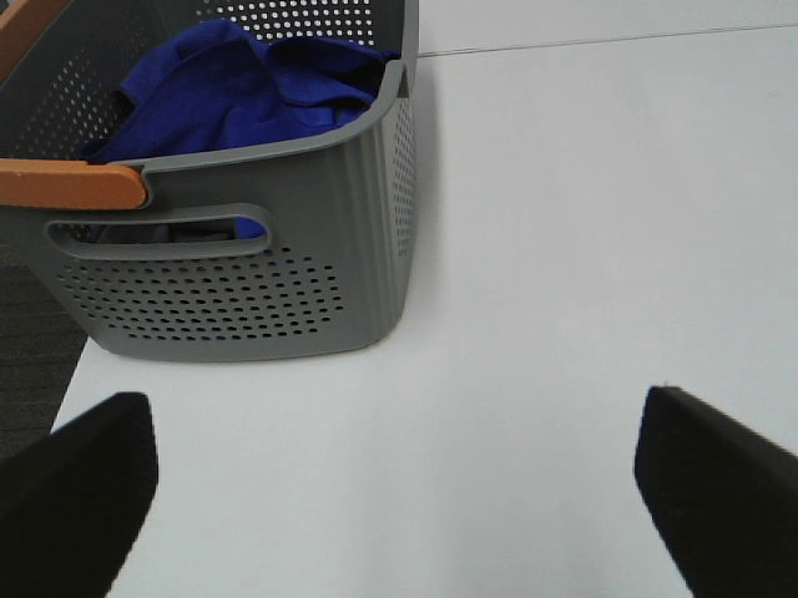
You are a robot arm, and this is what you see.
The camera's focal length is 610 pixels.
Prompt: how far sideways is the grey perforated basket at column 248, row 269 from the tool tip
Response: 8.2 cm left

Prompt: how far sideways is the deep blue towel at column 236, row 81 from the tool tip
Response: 12.3 cm left

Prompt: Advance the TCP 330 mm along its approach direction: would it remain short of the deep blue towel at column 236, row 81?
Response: Yep

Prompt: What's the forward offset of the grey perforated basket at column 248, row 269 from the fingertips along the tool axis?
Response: 23.3 cm

